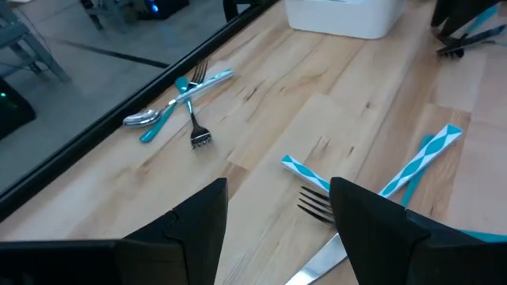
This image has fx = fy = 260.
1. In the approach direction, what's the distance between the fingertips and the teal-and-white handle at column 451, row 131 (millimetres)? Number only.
142
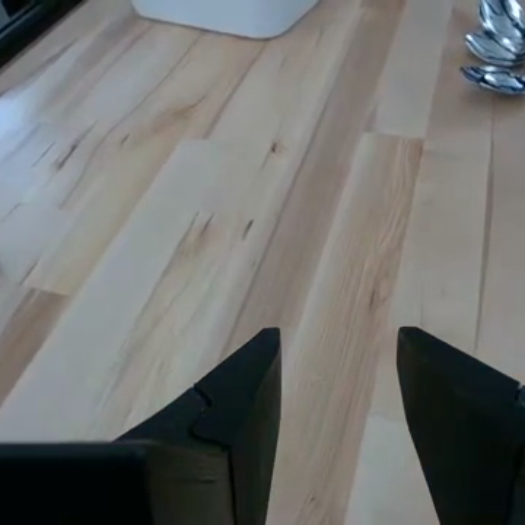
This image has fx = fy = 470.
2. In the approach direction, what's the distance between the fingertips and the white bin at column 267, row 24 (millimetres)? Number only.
382
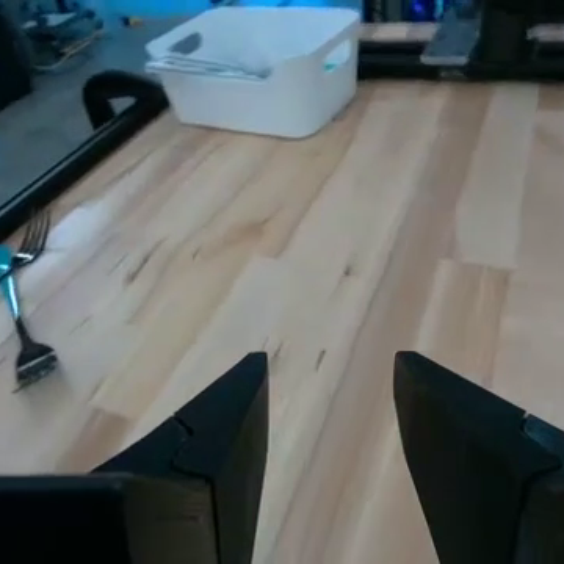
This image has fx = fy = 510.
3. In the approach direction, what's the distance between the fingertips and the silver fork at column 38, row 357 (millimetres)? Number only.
191
